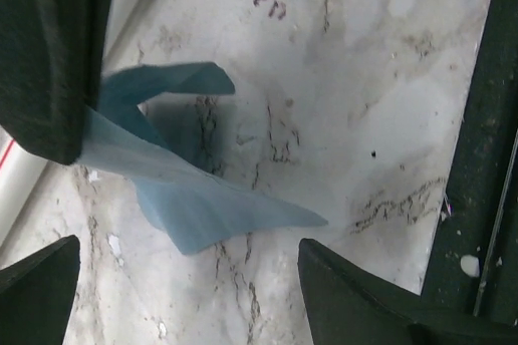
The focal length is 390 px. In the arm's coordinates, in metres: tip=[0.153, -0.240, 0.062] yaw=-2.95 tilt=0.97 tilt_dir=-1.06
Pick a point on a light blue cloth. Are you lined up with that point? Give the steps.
Light blue cloth: pixel (199, 208)
Spot straight below the gripper: (234, 238)
Error right in the picture ≈ -0.018 m
Error up in the picture ≈ 0.015 m
Picture right, in the arm's axes = (cos(yaw), sin(yaw)) = (cos(-2.95), sin(-2.95)) = (-0.982, -0.190)
Picture up, in the arm's axes = (-sin(yaw), cos(yaw)) = (0.190, -0.982)
Move = error right × picture right + error up × picture up = -0.018 × (-0.982, -0.190) + 0.015 × (0.190, -0.982) = (0.021, -0.011) m
Target = tip + move = (0.153, -0.240) + (0.021, -0.011) = (0.174, -0.251) m
Distance to move = √(0.021² + (-0.011)²) = 0.024 m
Lined up (within 0.02 m)? 0.024 ≥ 0.02, so no
